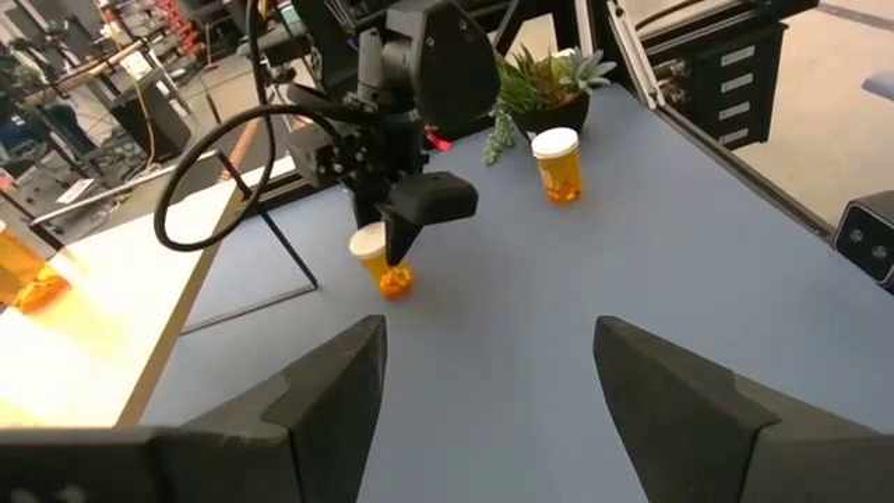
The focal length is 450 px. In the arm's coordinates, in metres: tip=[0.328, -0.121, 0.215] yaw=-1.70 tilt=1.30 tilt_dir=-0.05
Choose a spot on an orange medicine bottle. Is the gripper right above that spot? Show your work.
Orange medicine bottle: at (380, 263)
Going straight down, the gripper lands: below the picture
Gap right in the picture ≈ -0.125 m
Gap up in the picture ≈ 0.264 m
Picture right, in the arm's axes = (cos(yaw), sin(yaw)) = (cos(-1.70), sin(-1.70)) = (-0.129, -0.992)
Picture up, in the arm's axes = (-sin(yaw), cos(yaw)) = (0.992, -0.129)
Move = gap right × picture right + gap up × picture up = -0.125 × (-0.129, -0.992) + 0.264 × (0.992, -0.129) = (0.278, 0.090) m
Target = tip + move = (0.328, -0.121) + (0.278, 0.090) = (0.606, -0.031) m
Length of the move = √(0.278² + 0.090²) = 0.292 m
Lined up (within 0.02 m)? 0.292 ≥ 0.02, so no
